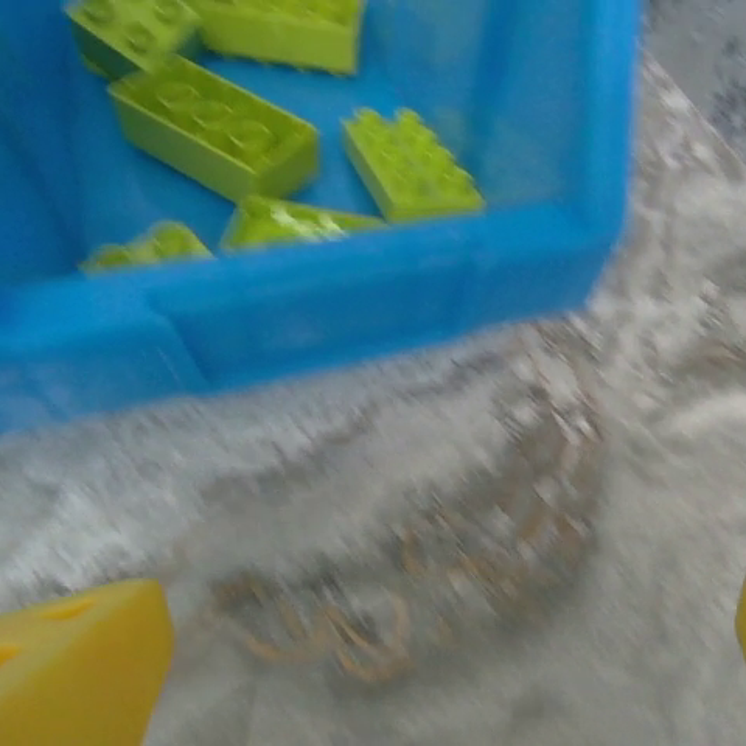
The TCP reaches the blue bin at (x=522, y=84) after a tool-frame translation of 20 mm right, 73 mm up and 114 mm forward.
